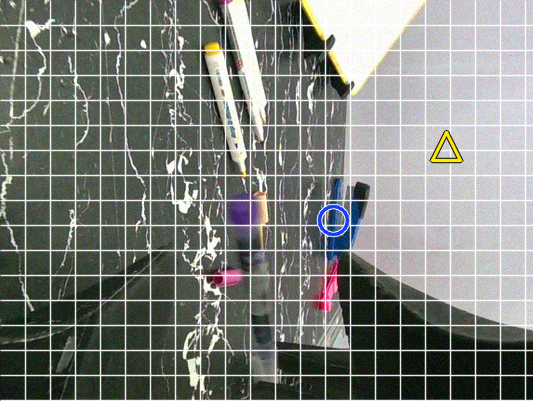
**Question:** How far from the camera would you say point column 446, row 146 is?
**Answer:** Approximately 0.692 m.

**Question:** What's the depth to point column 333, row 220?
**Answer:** Approximately 0.663 m.

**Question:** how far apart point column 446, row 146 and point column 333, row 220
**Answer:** Approximately 0.259 m.

